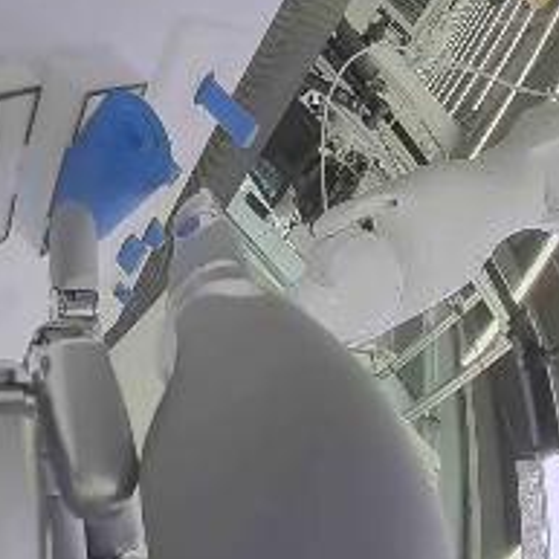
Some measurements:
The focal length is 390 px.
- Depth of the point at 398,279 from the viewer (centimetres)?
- 38.0 cm
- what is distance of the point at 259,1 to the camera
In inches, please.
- 10.1 in
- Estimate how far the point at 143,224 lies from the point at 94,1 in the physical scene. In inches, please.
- 8.5 in
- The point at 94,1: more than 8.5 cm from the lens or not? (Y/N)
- Y
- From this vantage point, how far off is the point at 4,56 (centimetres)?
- 9.0 cm
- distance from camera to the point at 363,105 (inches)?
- 31.8 in
